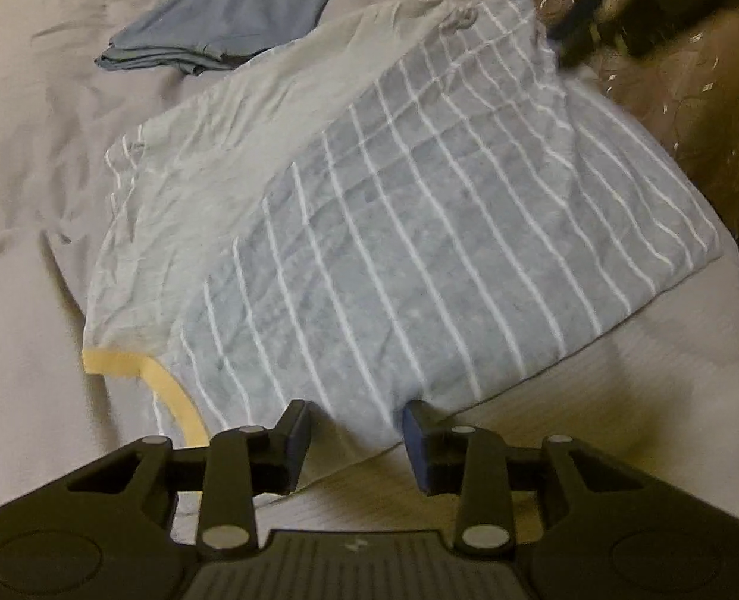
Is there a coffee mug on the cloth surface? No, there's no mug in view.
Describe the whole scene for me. A grey garment with white stripes and a yellow-orange trimmed edge lies partly folded over on a pale, wrinkled cloth surface. A folded blue-grey fabric item sits at the top left, and something brown and shiny is at the upper right. Black gripper jaws fill the bottom edge, and a blurry dark object pokes in at the top right.
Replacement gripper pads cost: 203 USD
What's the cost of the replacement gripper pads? 203 USD
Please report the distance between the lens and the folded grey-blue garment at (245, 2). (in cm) approximately 30.0 cm
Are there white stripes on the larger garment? Yes, white stripes run across its grey fabric.
